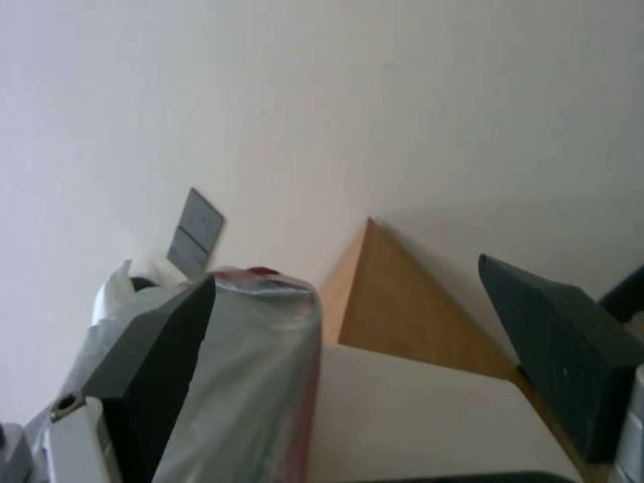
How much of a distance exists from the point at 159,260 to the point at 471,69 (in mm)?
733

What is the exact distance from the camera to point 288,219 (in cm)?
67.3

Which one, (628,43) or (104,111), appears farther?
(104,111)

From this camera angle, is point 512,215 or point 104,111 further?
point 104,111

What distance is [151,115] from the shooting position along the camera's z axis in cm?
66.9

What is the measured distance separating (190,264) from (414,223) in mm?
515

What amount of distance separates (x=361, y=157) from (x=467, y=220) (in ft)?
0.685

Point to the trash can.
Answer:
(416, 415)

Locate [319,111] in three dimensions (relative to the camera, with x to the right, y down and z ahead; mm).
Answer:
(1, -177, 581)

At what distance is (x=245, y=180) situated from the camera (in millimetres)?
667

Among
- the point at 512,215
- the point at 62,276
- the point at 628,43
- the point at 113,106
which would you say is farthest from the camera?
the point at 62,276

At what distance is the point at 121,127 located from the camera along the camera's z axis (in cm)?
69.6

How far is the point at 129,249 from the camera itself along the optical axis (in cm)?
81.4

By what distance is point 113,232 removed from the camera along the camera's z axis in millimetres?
807

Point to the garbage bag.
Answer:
[255,375]

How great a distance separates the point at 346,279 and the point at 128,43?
539mm

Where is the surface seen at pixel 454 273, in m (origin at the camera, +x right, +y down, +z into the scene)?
(0.259, 0.043, 0.625)

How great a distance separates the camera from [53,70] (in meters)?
0.687

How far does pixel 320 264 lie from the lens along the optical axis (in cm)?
69.1
